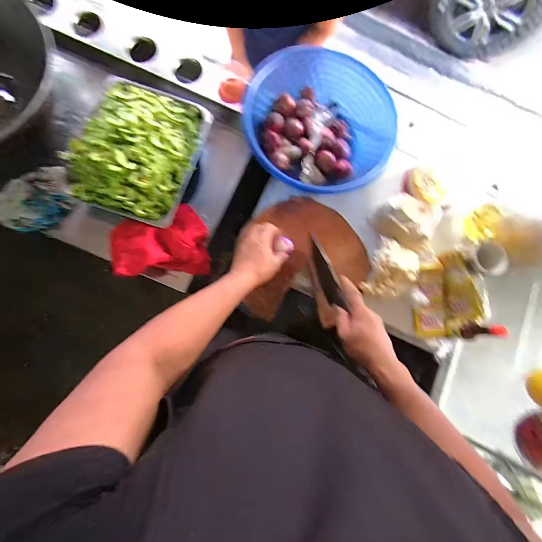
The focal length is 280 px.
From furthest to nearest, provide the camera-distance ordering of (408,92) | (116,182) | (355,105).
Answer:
(408,92)
(355,105)
(116,182)

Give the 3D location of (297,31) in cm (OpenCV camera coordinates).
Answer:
(10.6, -94.9, 111.9)

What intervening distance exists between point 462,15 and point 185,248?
2.58 m

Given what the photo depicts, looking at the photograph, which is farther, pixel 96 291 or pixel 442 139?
pixel 442 139

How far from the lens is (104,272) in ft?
2.46

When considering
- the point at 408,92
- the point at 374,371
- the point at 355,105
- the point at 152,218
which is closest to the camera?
the point at 374,371

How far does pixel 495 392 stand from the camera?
74.1 cm

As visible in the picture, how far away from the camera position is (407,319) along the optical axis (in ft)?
2.39

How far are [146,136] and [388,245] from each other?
1.960 feet

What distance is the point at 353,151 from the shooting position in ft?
2.46

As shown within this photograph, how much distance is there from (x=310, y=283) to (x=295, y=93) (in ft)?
1.63

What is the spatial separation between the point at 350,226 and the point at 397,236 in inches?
4.80

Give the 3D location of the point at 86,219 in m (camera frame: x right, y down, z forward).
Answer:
(-0.466, -0.130, 0.711)

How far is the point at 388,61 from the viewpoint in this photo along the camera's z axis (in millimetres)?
2236

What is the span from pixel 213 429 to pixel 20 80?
959mm

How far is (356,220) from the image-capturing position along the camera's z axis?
0.72m

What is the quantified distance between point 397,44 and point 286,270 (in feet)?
8.04

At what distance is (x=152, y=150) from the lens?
0.59 metres

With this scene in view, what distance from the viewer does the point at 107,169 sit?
571 mm

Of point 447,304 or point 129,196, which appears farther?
point 447,304

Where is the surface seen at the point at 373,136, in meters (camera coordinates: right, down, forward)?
(0.259, -0.340, 0.712)

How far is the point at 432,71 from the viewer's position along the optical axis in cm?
210.5

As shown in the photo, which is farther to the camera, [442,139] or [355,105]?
[442,139]
